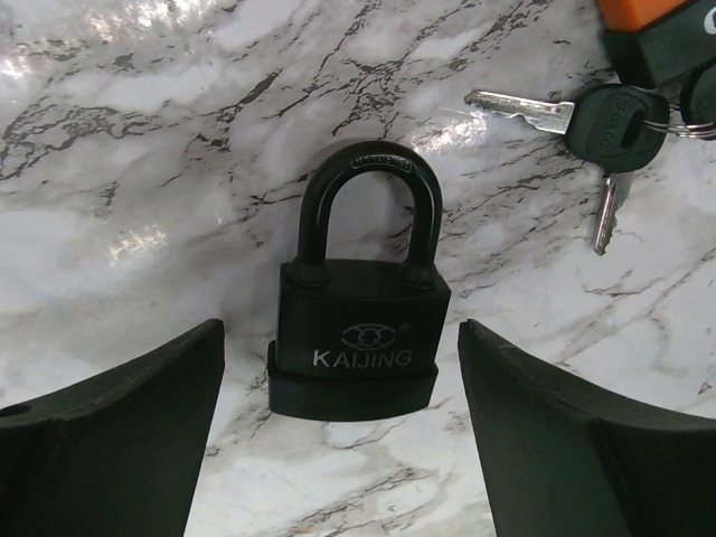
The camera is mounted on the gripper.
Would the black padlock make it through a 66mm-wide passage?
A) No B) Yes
B)
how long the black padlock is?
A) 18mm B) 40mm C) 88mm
C)
